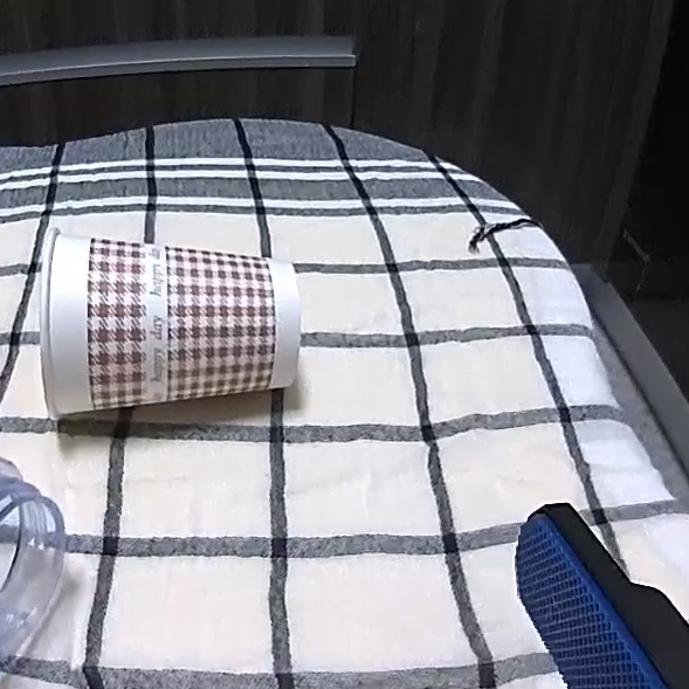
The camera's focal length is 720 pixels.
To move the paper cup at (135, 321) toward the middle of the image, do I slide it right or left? Right
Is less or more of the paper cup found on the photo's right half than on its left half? Less
